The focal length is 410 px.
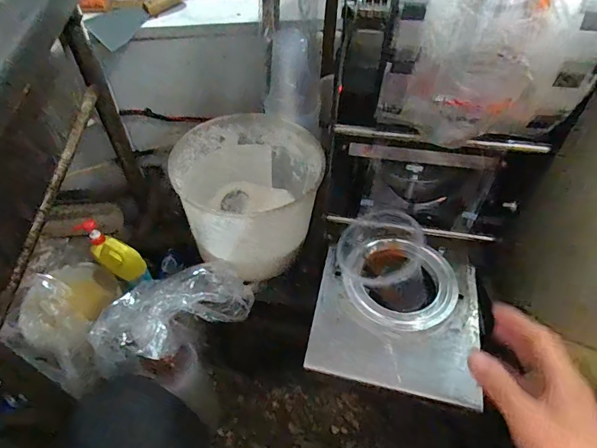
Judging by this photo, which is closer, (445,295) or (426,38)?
(426,38)

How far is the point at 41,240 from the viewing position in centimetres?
94.2

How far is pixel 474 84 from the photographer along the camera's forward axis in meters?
0.28

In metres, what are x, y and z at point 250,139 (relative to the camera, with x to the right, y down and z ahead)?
(-0.081, -0.138, 0.672)

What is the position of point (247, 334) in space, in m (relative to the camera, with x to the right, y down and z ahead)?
(-0.124, 0.263, 0.972)

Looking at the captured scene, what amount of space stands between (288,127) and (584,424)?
1.562 feet

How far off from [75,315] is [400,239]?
674mm

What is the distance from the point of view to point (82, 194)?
3.240ft

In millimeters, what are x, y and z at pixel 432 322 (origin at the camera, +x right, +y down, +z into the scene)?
(147, 110, 469)

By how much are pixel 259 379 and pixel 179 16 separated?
811 mm

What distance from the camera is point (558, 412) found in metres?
0.35

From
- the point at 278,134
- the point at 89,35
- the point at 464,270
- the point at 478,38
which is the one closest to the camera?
the point at 478,38

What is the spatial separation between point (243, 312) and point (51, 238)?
2.218ft

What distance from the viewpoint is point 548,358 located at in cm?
38.2

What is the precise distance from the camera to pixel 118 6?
2.580ft

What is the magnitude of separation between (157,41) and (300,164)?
454 mm

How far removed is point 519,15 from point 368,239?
294mm

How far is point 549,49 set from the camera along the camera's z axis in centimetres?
27.0

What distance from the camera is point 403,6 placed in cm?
27.0

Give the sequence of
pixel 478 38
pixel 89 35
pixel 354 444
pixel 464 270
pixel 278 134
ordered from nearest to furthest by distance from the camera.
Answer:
pixel 478 38, pixel 464 270, pixel 278 134, pixel 89 35, pixel 354 444

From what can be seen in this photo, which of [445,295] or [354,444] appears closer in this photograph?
[445,295]

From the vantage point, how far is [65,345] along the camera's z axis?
792 millimetres

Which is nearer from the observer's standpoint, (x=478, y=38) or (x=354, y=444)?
(x=478, y=38)
